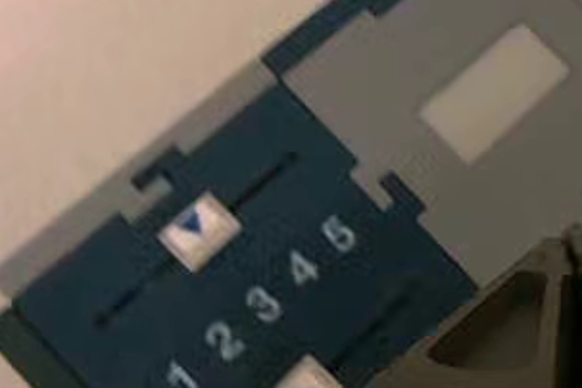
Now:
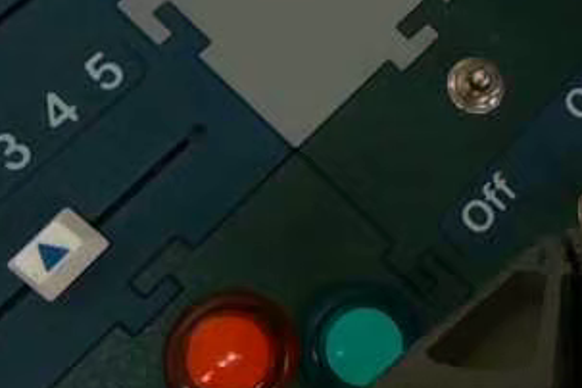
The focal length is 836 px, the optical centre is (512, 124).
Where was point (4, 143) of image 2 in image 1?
[258, 296]
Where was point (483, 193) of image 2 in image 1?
out of view
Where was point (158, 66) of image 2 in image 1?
[383, 229]
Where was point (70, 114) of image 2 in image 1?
[311, 272]
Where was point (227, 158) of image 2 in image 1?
[439, 312]
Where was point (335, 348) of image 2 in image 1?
out of view
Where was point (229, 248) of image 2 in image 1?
out of view
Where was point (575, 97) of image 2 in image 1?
out of view
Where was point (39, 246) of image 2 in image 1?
out of view
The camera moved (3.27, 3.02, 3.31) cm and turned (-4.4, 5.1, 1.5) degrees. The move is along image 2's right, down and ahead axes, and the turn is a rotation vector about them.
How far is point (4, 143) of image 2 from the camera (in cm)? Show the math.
Same point in image 1: (258, 296)
Lens distortion: small
Corrected for the turn = (258, 296) rotated by (4.4, -5.1, -1.5) degrees = (182, 242)
Disparity in x = 182 - 4 = 178 px
Pixels from centre = 182 - 512 = -330 px
Depth = (focal length × move right - pixels from centre × move ahead) / disparity = (836 × 3.27 - (-330) × 3.31) / 178 = (2733.72 - (-1092.3)) / 178 = 3826.02 / 178 = 21.5 cm
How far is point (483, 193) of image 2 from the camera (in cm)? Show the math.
Same point in image 1: out of view, so can't triangulate
Estimated depth ≈ 24.2 cm
